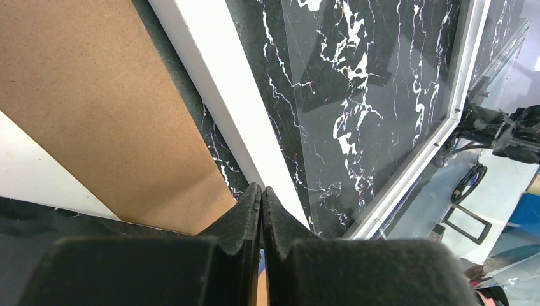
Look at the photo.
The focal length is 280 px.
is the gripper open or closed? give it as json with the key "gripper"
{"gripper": "closed"}
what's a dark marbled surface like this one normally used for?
putting things down and working on
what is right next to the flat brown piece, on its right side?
a long white strip runs alongside the brown piece, with a bit of dark surface between them.
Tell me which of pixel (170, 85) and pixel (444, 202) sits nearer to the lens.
pixel (170, 85)
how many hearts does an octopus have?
an octopus has three hearts.
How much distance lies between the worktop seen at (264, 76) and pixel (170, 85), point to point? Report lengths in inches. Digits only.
2.4
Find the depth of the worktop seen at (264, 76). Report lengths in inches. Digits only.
6.5
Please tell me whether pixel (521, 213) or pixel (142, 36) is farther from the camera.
pixel (521, 213)
